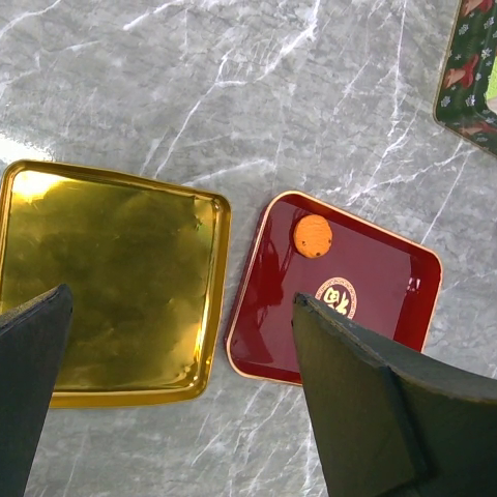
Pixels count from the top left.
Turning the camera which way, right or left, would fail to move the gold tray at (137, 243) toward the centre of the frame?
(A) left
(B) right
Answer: B
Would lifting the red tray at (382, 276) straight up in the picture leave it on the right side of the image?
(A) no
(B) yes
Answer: B
